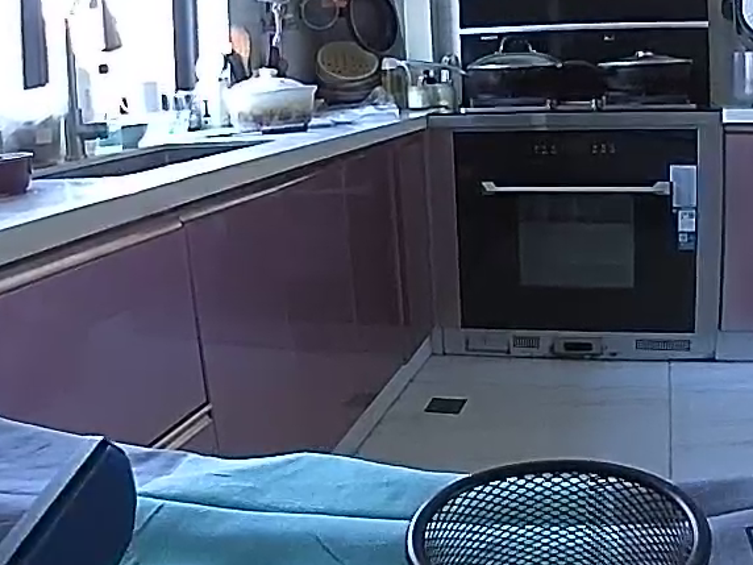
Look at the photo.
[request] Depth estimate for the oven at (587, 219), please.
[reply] About 232 cm
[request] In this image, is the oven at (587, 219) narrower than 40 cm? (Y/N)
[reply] N
